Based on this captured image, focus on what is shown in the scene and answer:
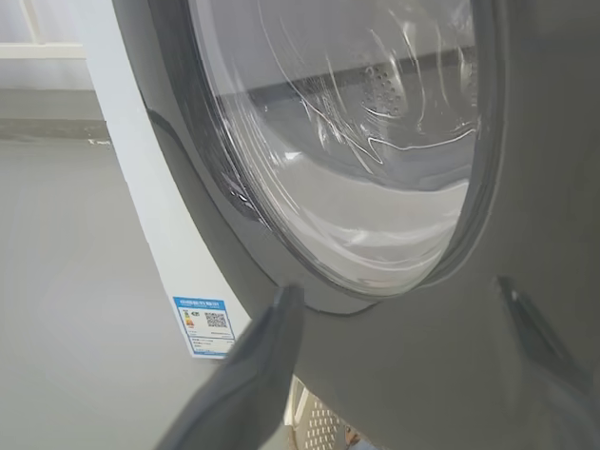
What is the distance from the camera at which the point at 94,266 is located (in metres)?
1.00

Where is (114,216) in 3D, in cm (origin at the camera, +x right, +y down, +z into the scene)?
(-40.4, -1.6, 116.2)

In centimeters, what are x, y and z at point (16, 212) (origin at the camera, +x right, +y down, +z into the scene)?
(-63.4, -2.5, 122.2)

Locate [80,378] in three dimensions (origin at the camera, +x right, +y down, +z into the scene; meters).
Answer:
(-0.313, 0.225, 0.752)

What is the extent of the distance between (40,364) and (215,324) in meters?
0.31

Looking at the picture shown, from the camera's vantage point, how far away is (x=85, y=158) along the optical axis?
1468 millimetres

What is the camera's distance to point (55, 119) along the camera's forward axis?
1.52 meters

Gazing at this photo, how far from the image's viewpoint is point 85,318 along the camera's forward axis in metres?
0.87

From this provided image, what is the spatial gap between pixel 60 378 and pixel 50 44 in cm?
110.8

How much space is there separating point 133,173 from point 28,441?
15.49 inches

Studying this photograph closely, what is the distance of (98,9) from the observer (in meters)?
0.46

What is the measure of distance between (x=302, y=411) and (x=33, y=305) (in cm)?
63.0

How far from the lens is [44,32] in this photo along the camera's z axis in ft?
4.92

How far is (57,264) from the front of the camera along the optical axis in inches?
40.05

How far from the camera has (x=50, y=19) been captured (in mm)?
1471

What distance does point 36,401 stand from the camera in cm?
72.6

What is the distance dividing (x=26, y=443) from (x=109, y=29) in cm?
52.9
